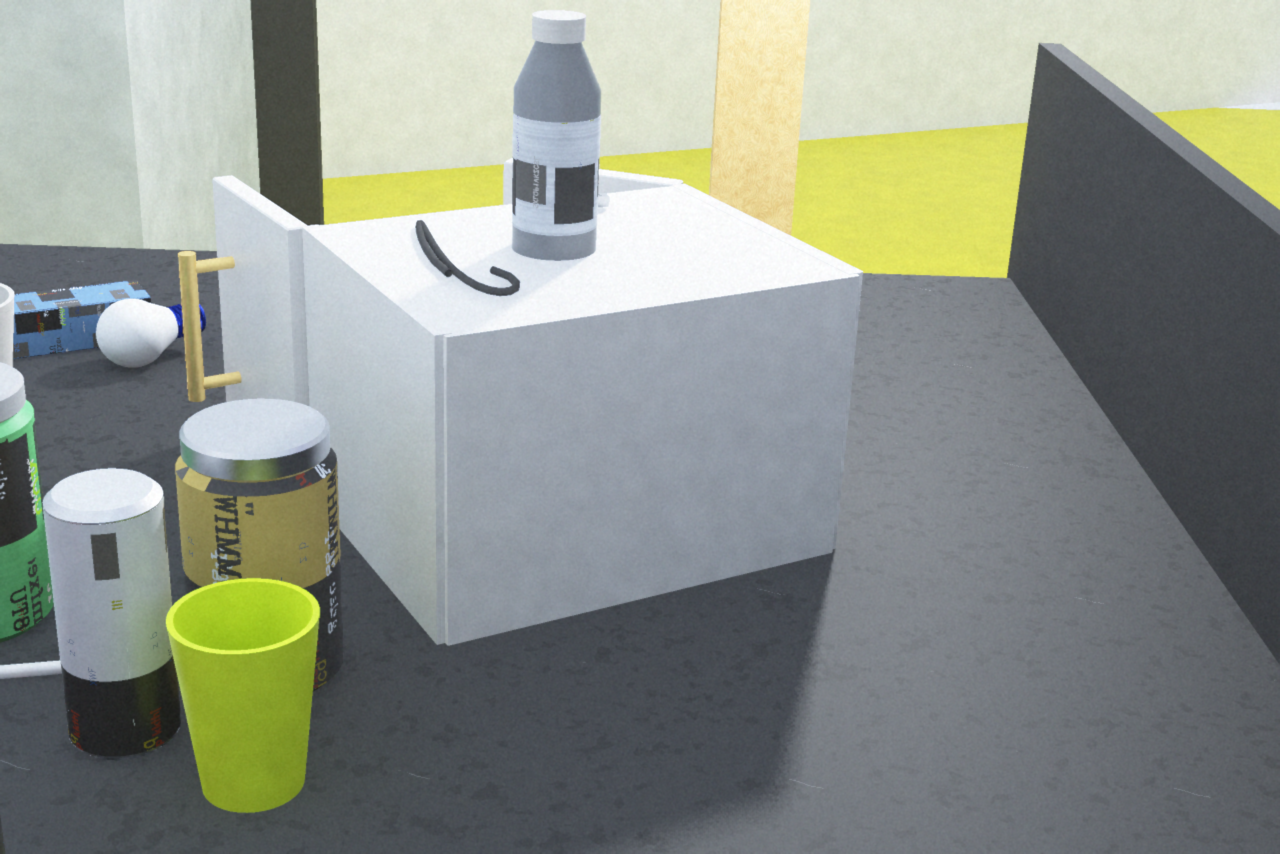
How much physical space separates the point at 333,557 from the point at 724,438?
23.9 cm

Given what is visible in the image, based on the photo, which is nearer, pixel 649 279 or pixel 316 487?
pixel 316 487

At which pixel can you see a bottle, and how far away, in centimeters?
(556, 143), 93.3 centimeters

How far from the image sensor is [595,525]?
3.057 ft

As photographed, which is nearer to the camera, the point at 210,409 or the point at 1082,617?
the point at 210,409

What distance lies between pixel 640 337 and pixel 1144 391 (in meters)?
0.445

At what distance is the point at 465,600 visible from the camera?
907 mm

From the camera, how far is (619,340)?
893 millimetres

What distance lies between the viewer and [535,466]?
35.30 inches

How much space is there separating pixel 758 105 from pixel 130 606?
135.5 cm

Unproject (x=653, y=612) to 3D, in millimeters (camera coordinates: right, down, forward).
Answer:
(8, 106, 955)

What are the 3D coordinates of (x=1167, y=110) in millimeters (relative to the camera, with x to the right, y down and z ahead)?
(1688, -1013, 5337)

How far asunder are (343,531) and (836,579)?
30.3 cm

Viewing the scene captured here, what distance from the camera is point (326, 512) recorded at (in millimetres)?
829

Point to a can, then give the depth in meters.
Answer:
(113,612), 0.767 meters

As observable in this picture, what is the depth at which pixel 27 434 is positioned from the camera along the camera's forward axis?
0.871m

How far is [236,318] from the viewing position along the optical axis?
1.104m

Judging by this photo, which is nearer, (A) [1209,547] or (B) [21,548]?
(B) [21,548]

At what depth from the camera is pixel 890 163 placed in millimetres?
4575
